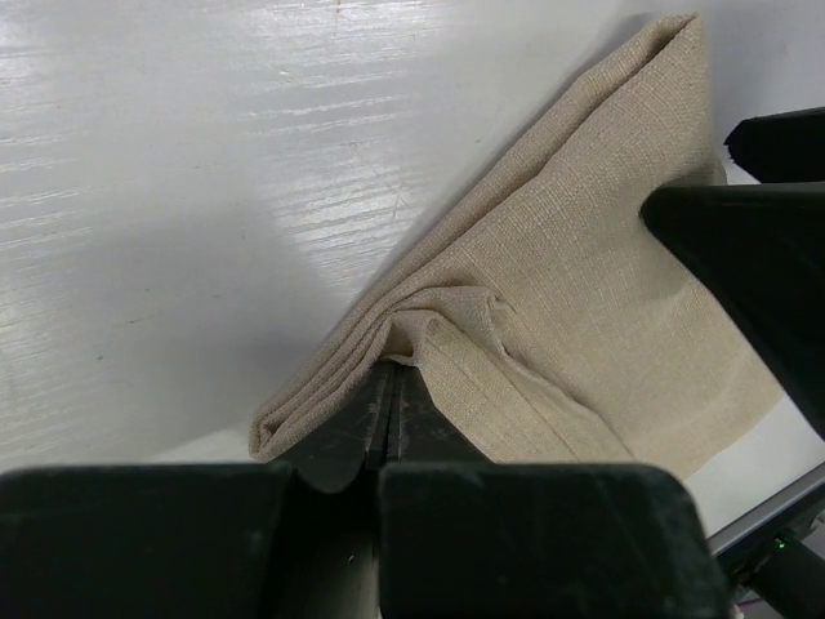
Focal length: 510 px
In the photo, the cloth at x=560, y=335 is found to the right of the gripper.
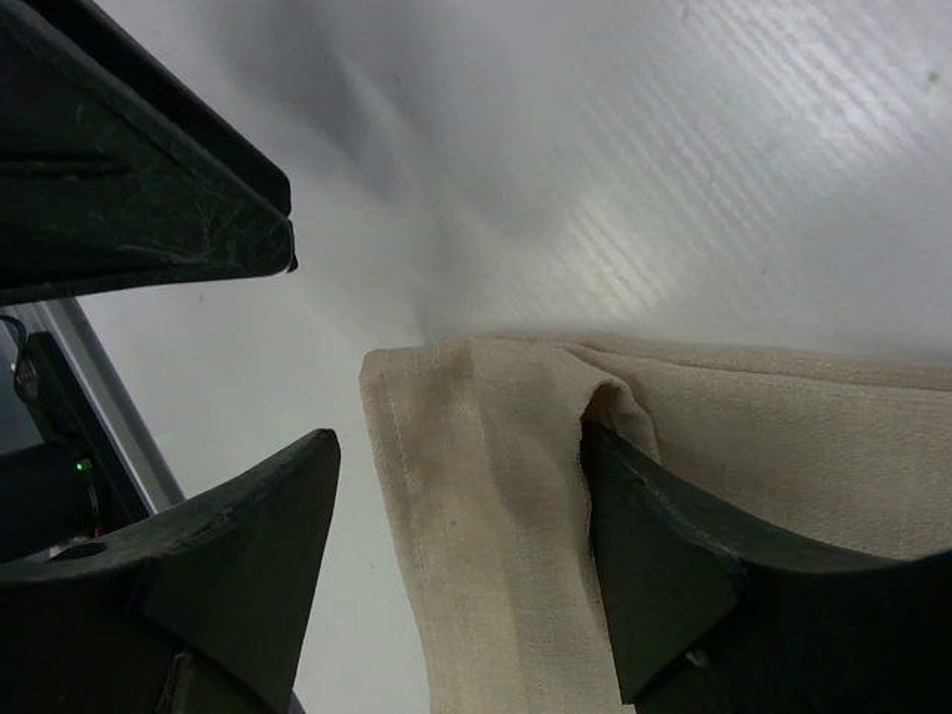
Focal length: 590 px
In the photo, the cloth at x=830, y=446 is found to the right of the gripper.
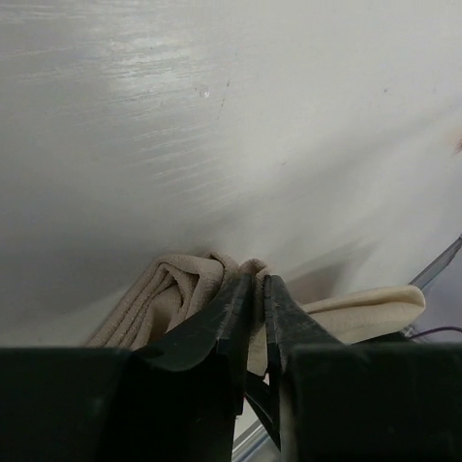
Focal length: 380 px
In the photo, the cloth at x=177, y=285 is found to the left of the gripper.
